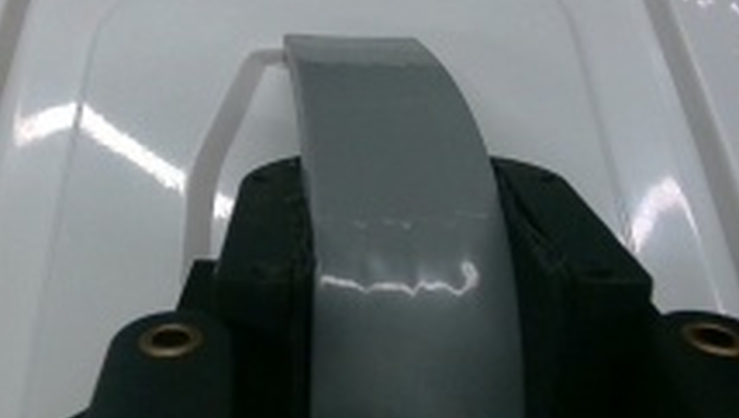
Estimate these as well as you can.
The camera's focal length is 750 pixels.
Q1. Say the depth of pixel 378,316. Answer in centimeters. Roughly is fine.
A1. 8 centimeters

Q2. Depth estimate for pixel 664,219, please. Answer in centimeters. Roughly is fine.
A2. 16 centimeters

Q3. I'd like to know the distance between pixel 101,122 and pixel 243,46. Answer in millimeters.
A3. 37 millimeters

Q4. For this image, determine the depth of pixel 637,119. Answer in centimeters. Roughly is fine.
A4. 17 centimeters

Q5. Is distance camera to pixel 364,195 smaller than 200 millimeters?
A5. yes

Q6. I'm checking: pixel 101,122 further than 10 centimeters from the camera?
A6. yes

